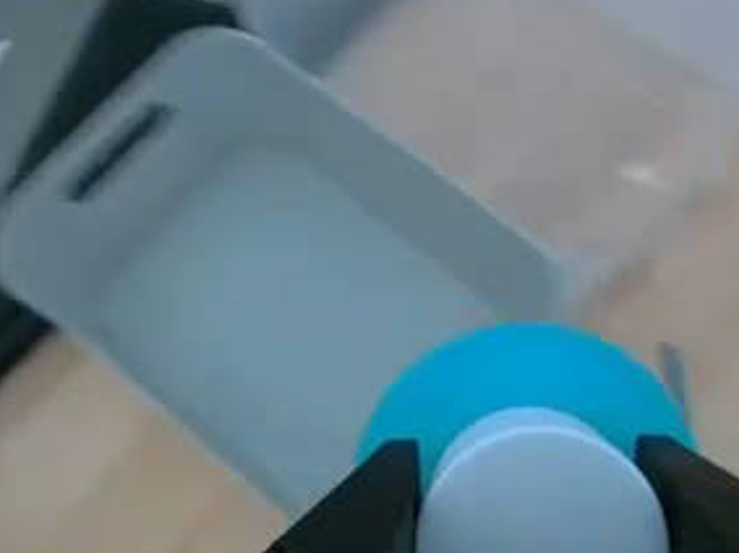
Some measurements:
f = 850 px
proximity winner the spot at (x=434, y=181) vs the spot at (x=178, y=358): the spot at (x=434, y=181)
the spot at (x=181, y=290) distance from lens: 41.1 cm
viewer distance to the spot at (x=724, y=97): 41.7 cm
